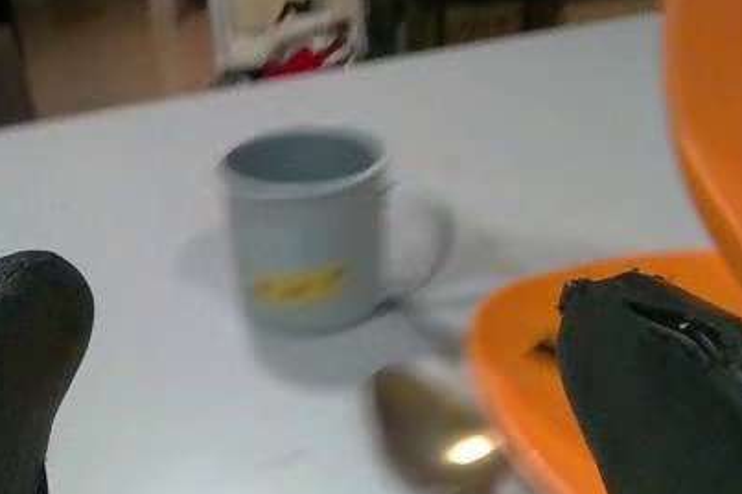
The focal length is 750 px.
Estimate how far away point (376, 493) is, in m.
0.273
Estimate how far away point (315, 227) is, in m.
0.337
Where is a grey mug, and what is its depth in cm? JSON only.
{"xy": [308, 229], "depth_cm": 33.7}
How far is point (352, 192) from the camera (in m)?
0.336
